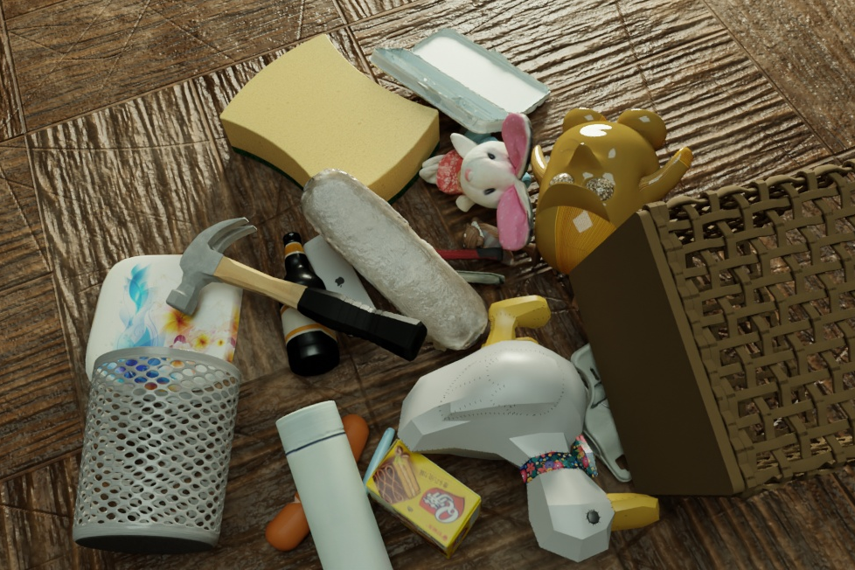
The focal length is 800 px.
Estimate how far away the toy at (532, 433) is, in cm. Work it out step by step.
Endpoints: (499, 301), (625, 529)
Physical size ~ 26.5 cm
Size in the image = sqrt((625 - 499)**2 + (529 - 301)**2) = 260 px
Depth = focal length * physical size / size in the image = 800 * 26.5 / 260 = 81.5 cm
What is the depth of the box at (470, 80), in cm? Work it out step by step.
Endpoints: (378, 48), (499, 131)
Physical size ~ 20.3 cm
Size in the image = sqrt((499 - 378)**2 + (131 - 48)**2) = 147 px
Depth = focal length * physical size / size in the image = 800 * 20.3 / 147 = 110.5 cm
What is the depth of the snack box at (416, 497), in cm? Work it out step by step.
Endpoints: (378, 464), (469, 529)
Physical size ~ 11.6 cm
Size in the image = sqrt((469 - 378)**2 + (529 - 464)**2) = 112 px
Depth = focal length * physical size / size in the image = 800 * 11.6 / 112 = 82.9 cm
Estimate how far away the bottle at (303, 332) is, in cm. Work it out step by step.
Endpoints: (286, 234), (318, 375)
Physical size ~ 17.6 cm
Size in the image = sqrt((318 - 286)**2 + (375 - 234)**2) = 145 px
Depth = focal length * physical size / size in the image = 800 * 17.6 / 145 = 97.1 cm
